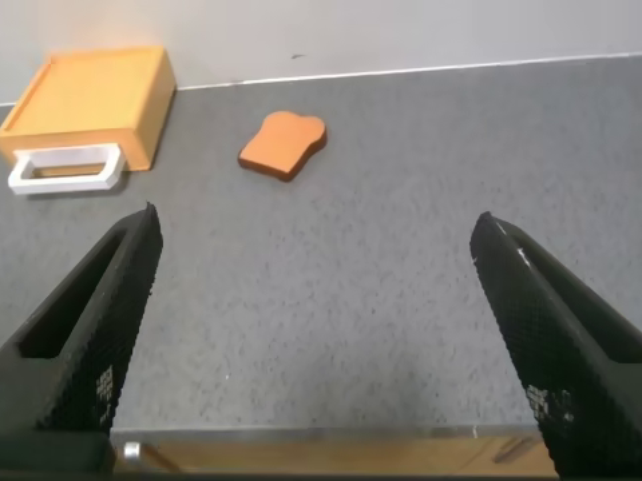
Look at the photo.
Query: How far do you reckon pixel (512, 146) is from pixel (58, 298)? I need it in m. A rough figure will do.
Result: approximately 0.61 metres
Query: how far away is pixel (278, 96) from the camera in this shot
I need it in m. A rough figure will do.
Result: approximately 0.69 metres
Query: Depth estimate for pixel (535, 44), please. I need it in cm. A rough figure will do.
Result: approximately 70 centimetres
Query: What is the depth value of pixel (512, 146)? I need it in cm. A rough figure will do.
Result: approximately 60 centimetres
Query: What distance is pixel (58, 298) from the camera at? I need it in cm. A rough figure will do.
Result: approximately 8 centimetres
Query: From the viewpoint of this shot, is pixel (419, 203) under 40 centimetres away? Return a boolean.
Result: false
